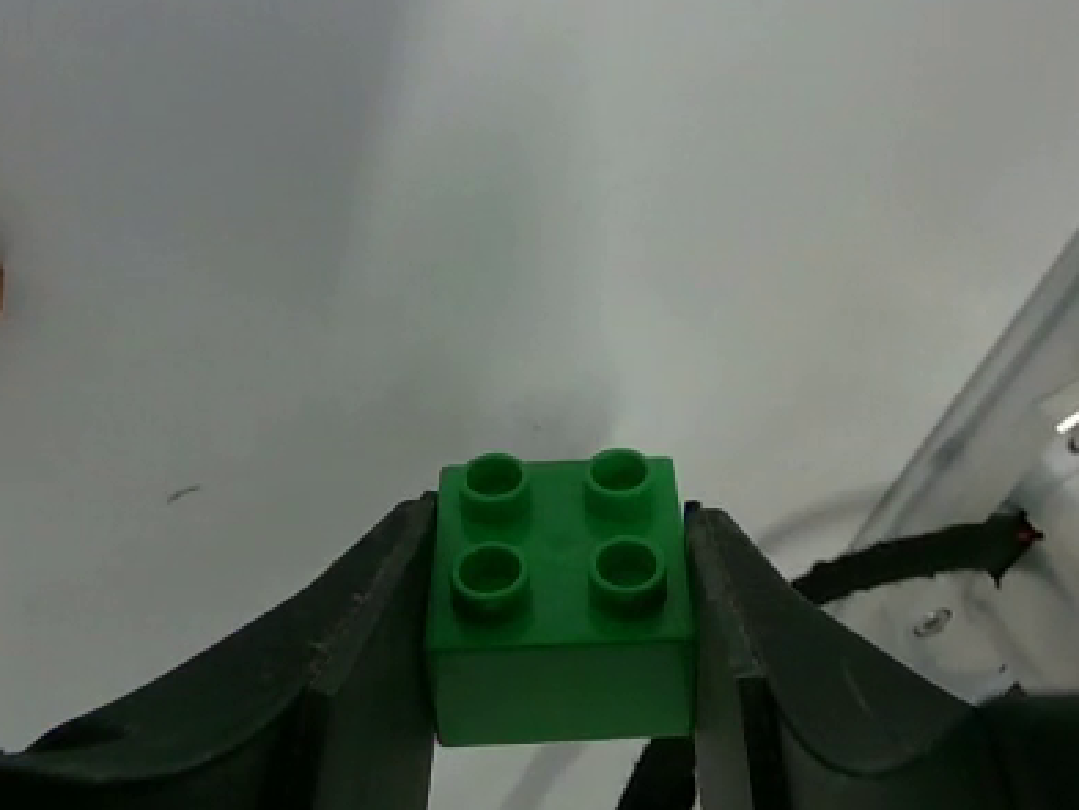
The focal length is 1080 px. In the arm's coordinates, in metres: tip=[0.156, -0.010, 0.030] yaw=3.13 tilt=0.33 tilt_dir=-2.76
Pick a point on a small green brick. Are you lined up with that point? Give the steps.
Small green brick: at (561, 638)
Spot straight below the gripper: (568, 527)
Error right in the picture ≈ -0.008 m
Error up in the picture ≈ 0.011 m, ignoring height (the point only appears below the landing spot because of the viewpoint)
Picture right, in the arm's axes = (cos(yaw), sin(yaw)) = (cos(3.13), sin(3.13)) = (-1.000, 0.012)
Picture up, in the arm's axes = (-sin(yaw), cos(yaw)) = (-0.012, -1.000)
Move = error right × picture right + error up × picture up = -0.008 × (-1.000, 0.012) + 0.011 × (-0.012, -1.000) = (0.008, -0.011) m
Goal = tip + move = (0.156, -0.010) + (0.008, -0.011) = (0.164, -0.021) m
Distance to move = √(0.008² + (-0.011)²) = 0.014 m
Lined up (within 0.02 m)? 0.014 < 0.02, so yes
